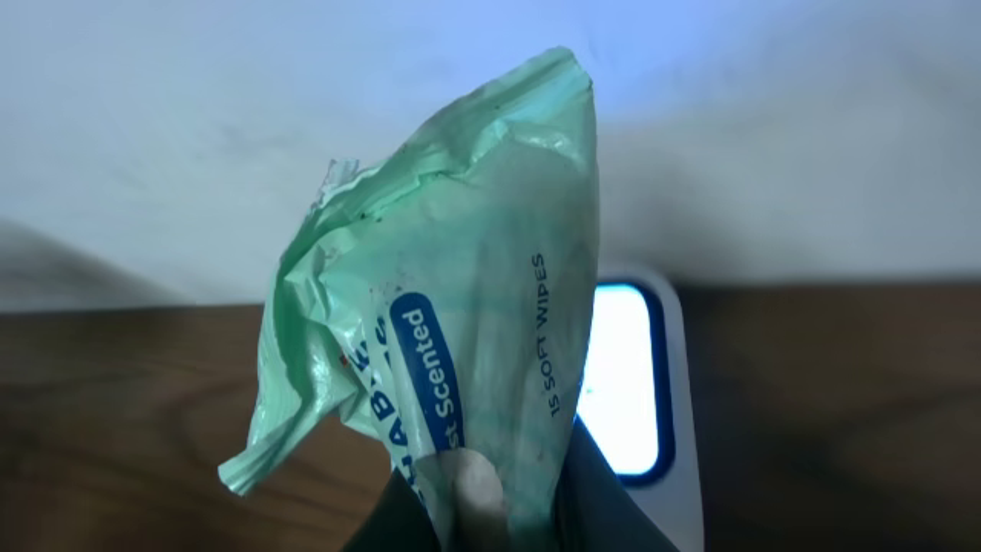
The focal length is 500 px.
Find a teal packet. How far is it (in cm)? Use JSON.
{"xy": [423, 338], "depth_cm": 7.0}
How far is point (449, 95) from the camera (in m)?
0.224
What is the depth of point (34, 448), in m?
0.362
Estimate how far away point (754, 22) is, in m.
0.182
